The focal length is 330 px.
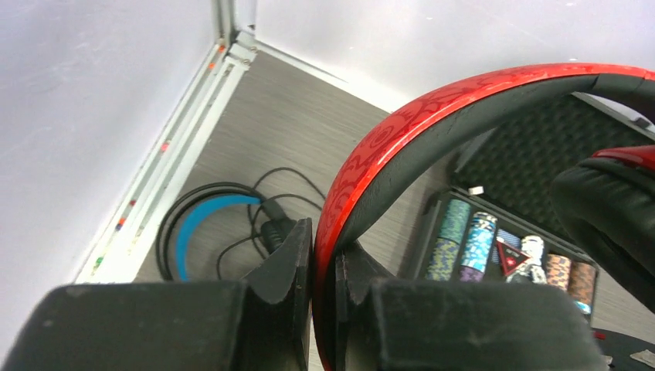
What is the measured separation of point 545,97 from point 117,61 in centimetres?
41.4

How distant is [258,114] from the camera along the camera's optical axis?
567mm

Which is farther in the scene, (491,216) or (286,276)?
(491,216)

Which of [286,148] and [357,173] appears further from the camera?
[286,148]

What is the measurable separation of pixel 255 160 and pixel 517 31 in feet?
1.355

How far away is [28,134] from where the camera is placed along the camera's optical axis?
0.292m

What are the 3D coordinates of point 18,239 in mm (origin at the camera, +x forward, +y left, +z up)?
(340, 317, -53)

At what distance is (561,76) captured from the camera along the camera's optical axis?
0.096 metres

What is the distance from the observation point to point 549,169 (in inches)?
20.92

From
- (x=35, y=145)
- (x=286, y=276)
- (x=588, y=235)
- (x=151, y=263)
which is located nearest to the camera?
(x=286, y=276)

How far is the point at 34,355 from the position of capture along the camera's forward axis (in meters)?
0.033

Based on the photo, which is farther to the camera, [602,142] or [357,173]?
[602,142]

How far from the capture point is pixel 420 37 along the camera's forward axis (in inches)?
19.00

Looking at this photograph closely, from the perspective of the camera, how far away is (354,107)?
0.613 m

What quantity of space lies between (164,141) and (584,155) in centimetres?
66.7

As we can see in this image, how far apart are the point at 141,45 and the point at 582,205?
1.489 feet

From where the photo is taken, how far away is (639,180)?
11.3cm

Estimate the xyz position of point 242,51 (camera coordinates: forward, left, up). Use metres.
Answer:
(0.595, 0.151, 0.244)

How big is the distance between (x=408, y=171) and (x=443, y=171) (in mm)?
556

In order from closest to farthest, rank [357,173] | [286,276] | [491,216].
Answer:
[286,276], [357,173], [491,216]

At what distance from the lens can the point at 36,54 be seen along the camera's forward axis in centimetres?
26.5

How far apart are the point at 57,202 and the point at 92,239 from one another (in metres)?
0.138

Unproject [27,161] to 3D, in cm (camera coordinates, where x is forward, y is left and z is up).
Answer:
(30.4, 27.6, 2.4)
